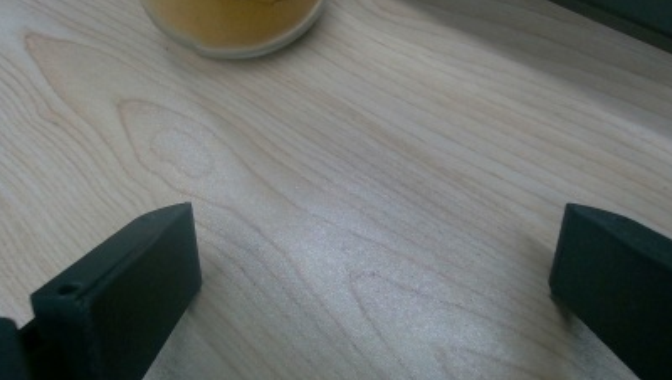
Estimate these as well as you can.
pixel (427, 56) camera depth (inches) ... 5.0
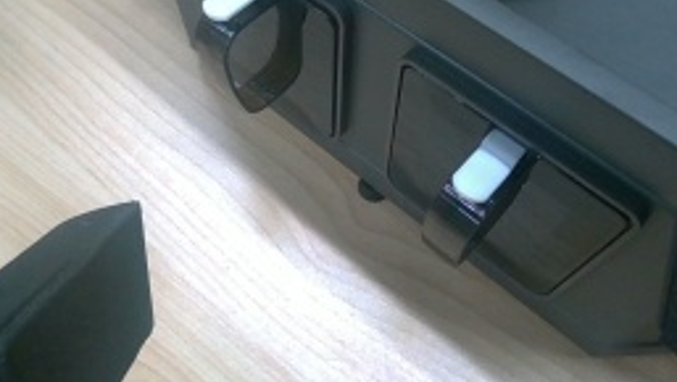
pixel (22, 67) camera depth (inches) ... 12.0
